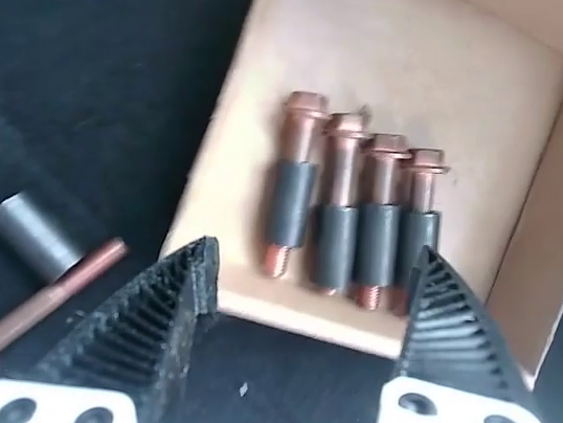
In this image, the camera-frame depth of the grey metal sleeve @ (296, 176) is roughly 202 mm.
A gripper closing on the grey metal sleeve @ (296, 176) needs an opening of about 17 mm.
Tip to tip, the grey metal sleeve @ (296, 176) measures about 36 mm.
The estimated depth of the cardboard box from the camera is 225 mm.
